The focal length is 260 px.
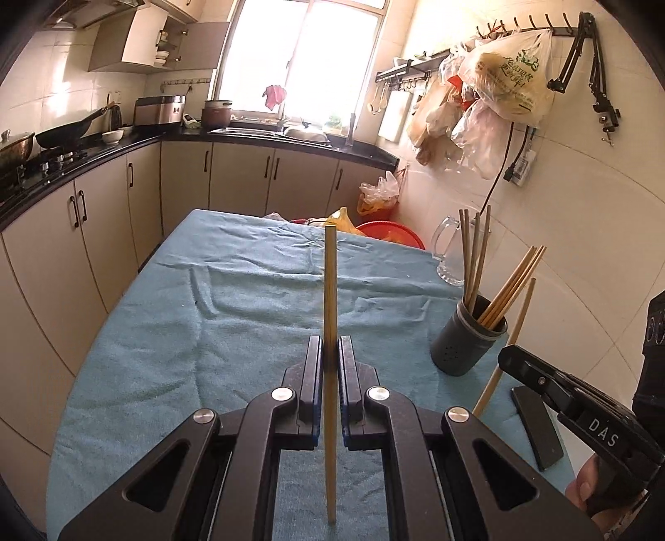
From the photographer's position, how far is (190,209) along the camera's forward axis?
4.586ft

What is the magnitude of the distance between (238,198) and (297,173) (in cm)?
37.9

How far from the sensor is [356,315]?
38.5 centimetres

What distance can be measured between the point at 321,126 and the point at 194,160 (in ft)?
3.23

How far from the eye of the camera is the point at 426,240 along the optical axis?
3.348 feet

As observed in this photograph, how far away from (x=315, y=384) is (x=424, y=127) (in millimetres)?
1128

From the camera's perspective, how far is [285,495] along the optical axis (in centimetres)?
16.1

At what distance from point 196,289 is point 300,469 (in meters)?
0.27

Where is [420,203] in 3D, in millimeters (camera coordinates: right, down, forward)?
(415, -339, 1095)

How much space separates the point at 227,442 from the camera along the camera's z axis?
61 millimetres

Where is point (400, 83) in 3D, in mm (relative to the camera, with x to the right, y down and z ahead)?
(462, -1278, 1284)

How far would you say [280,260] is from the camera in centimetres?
44.8

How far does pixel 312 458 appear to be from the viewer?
0.20m

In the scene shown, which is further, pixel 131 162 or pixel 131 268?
pixel 131 268

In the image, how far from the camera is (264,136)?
129.3cm

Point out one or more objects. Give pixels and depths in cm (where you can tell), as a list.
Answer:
- blue towel [258, 299]: 35.5 cm
- dark counter [125, 145]
- holder [465, 341]: 29.2 cm
- red basin [391, 232]: 101.4 cm
- single wooden chopstick [330, 291]: 11.1 cm

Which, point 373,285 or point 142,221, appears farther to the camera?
point 142,221

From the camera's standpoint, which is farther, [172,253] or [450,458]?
[172,253]
